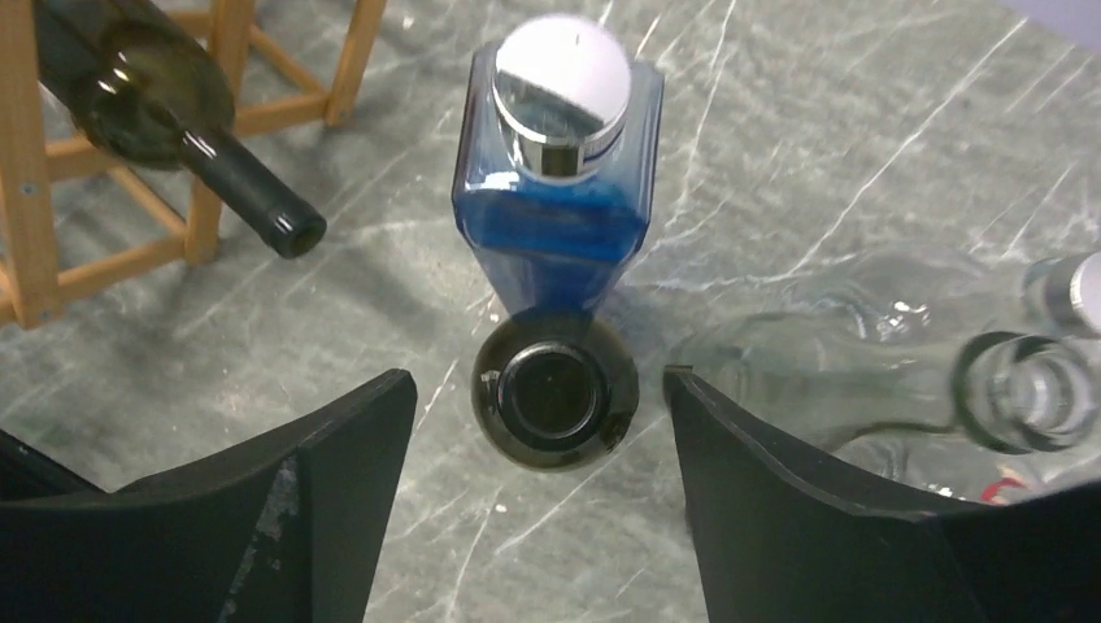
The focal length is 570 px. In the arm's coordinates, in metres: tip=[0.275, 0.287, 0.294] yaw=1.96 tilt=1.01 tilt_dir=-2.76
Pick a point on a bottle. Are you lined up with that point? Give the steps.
Bottle: at (127, 72)
Going straight down, the gripper lands at: (539, 379)
Gap right in the picture ≈ -0.205 m
Gap up in the picture ≈ 0.149 m
Picture right, in the arm's axes = (cos(yaw), sin(yaw)) = (cos(1.96), sin(1.96)) = (-0.379, 0.925)
Picture up, in the arm's axes = (-sin(yaw), cos(yaw)) = (-0.925, -0.379)
Move = gap right × picture right + gap up × picture up = -0.205 × (-0.379, 0.925) + 0.149 × (-0.925, -0.379) = (-0.060, -0.246) m
Target = tip + move = (0.275, 0.287) + (-0.060, -0.246) = (0.215, 0.041) m
Length of the move = √((-0.060)² + (-0.246)²) = 0.253 m
Lined up (within 0.02 m)? 0.253 ≥ 0.02, so no
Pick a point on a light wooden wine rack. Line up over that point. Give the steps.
Light wooden wine rack: at (39, 286)
Going straight down, the gripper lands at: (539, 379)
Gap right in the picture ≈ -0.300 m
Gap up in the picture ≈ 0.055 m
Picture right, in the arm's axes = (cos(yaw), sin(yaw)) = (cos(1.96), sin(1.96)) = (-0.379, 0.925)
Picture up, in the arm's axes = (-sin(yaw), cos(yaw)) = (-0.925, -0.379)
Move = gap right × picture right + gap up × picture up = -0.300 × (-0.379, 0.925) + 0.055 × (-0.925, -0.379) = (0.063, -0.298) m
Target = tip + move = (0.275, 0.287) + (0.063, -0.298) = (0.338, -0.011) m
Length of the move = √(0.063² + (-0.298)²) = 0.305 m
Already lined up (within 0.02 m)? 0.305 ≥ 0.02, so no
